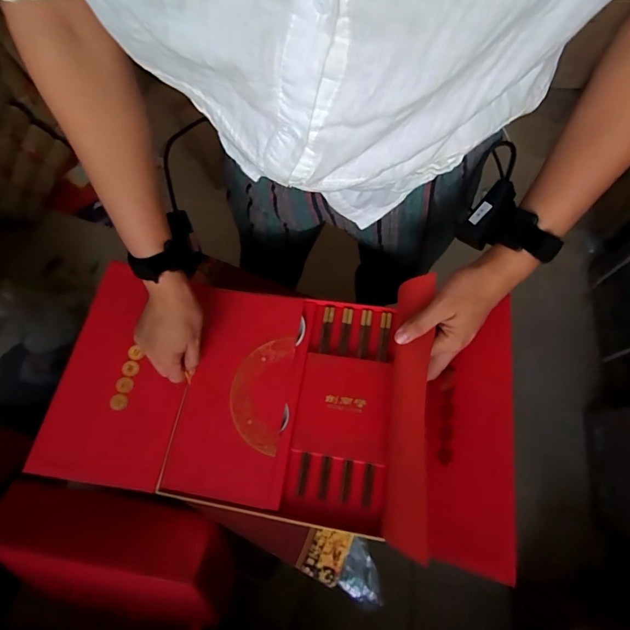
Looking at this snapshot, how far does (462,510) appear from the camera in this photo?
382 millimetres

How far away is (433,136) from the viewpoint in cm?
26.1

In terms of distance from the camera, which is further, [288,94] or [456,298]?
[456,298]

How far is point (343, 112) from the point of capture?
23.0 centimetres

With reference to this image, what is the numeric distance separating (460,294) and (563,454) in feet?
3.697

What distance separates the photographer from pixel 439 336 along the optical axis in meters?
0.397

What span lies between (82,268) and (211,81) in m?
1.433

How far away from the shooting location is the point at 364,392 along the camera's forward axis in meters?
0.507

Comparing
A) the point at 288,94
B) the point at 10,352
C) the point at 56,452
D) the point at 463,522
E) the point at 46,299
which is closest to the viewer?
the point at 288,94

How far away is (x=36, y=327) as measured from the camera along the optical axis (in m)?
1.078

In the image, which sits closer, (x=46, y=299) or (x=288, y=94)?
(x=288, y=94)

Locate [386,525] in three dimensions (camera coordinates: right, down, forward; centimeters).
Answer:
(8.0, 23.4, 43.0)

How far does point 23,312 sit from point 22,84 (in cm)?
102.8

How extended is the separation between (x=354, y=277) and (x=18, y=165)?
4.324 ft

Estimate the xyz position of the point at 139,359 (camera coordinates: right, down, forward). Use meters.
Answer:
(-0.238, 0.060, 0.525)

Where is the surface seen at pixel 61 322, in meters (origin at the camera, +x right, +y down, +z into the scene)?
(-0.762, 0.024, 1.159)

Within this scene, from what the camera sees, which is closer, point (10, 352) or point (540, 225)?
point (540, 225)

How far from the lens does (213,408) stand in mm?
519

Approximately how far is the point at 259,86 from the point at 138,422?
43.8 centimetres

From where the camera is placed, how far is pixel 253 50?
0.210 meters

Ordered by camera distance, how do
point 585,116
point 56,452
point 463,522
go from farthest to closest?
1. point 56,452
2. point 463,522
3. point 585,116

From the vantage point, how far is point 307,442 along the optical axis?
49.4 cm

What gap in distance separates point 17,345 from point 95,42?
0.982 m
